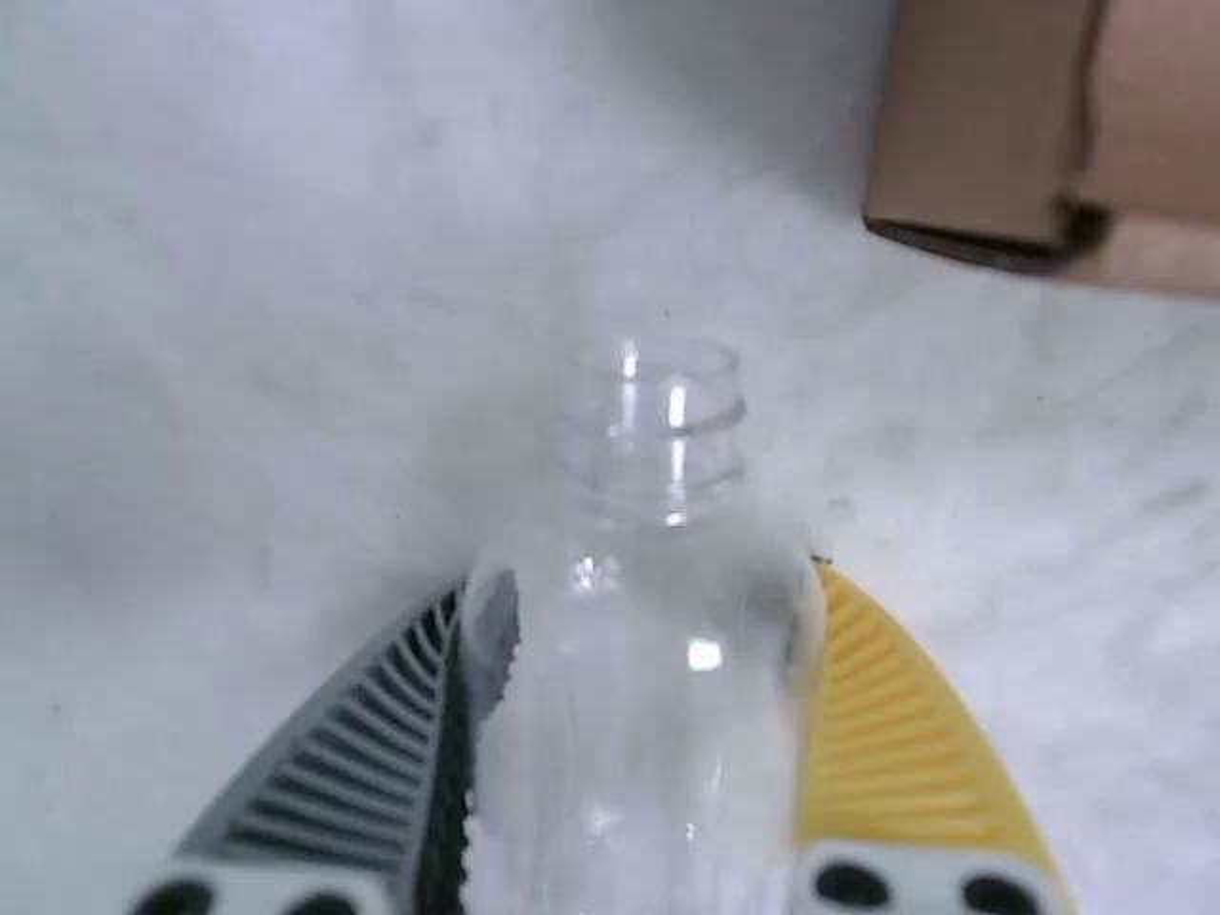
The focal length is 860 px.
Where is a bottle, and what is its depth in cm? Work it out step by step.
Pixel: (641, 618)
Edge pixels: (462, 627), (822, 627)
Apparent size = 822 − 462 = 360 px
True size ≈ 5.7 cm
Depth = focal length × true size / apparent size = 860 × 5.7 / 360 = 13.6 cm
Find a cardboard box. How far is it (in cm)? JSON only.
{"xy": [1049, 128], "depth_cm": 5.9}
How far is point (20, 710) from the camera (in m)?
0.134
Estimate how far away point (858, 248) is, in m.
0.112
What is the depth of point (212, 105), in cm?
10.8
